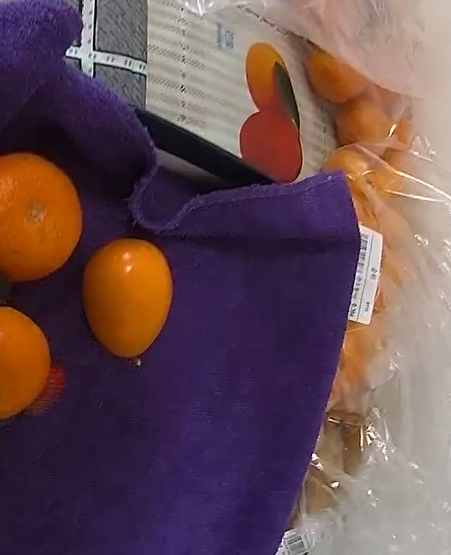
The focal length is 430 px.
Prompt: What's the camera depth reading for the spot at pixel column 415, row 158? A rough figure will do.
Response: Around 26 cm.

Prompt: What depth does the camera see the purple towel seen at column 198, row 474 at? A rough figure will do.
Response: Around 20 cm.

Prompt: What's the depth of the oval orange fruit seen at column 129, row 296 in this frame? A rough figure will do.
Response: Roughly 14 cm.

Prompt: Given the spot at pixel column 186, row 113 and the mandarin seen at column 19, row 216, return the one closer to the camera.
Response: It's the mandarin seen at column 19, row 216.

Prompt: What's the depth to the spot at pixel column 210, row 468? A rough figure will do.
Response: The camera is 21 cm from the spot at pixel column 210, row 468.

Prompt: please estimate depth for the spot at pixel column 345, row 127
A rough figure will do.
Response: 27 cm.

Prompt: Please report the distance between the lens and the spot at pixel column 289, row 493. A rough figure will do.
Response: About 21 cm.

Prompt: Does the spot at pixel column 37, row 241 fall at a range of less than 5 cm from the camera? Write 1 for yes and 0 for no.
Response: 0

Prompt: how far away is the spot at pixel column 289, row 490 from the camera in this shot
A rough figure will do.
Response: It's about 21 cm away.

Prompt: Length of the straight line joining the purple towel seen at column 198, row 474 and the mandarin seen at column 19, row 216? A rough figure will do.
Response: My estimate is 16 cm.

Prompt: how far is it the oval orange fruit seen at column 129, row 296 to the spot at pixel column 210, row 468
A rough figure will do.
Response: I'd say 12 cm.

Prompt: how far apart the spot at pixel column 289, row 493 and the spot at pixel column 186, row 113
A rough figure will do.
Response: 20 cm or so.

